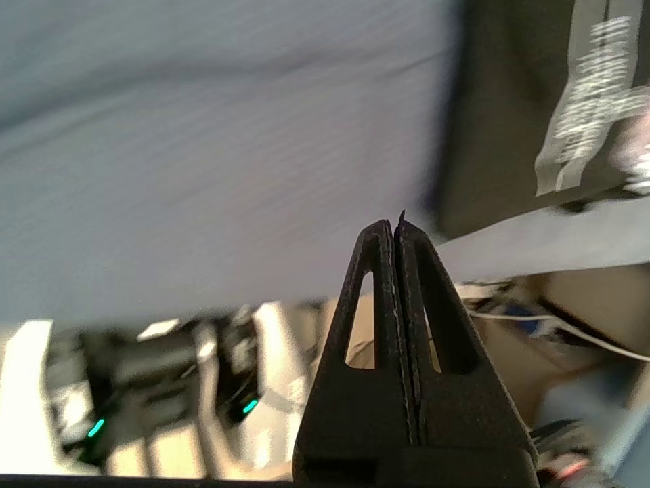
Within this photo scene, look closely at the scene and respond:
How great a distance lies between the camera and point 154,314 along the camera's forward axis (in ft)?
1.004

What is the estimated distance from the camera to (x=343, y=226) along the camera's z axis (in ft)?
1.092

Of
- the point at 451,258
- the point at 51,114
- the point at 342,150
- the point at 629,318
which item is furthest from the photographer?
the point at 629,318

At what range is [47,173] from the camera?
8.94 inches

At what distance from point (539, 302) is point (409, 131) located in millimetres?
1318

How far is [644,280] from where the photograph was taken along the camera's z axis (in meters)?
1.099

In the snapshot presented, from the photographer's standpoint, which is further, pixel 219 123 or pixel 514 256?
pixel 514 256

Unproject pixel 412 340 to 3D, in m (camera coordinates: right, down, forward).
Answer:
(0.017, 0.019, 0.086)

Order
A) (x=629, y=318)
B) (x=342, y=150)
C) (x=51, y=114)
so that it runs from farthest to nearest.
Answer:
(x=629, y=318), (x=342, y=150), (x=51, y=114)

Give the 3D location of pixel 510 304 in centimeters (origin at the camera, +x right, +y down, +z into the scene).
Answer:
(63.1, 20.7, 146.0)

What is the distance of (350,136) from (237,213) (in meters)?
0.091

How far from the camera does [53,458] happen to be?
65.3 cm

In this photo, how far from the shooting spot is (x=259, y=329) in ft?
2.559

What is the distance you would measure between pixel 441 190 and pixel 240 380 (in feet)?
2.069

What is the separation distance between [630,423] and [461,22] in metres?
1.398

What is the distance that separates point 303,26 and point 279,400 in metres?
0.687

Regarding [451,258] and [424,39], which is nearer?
[424,39]

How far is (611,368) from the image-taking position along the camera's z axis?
121.9cm

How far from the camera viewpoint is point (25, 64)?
0.206 meters

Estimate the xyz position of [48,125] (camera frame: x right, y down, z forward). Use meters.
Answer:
(-0.132, -0.056, 0.219)

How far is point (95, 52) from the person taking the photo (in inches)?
8.51

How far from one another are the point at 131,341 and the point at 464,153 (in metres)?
0.596

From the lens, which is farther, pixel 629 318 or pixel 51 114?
pixel 629 318
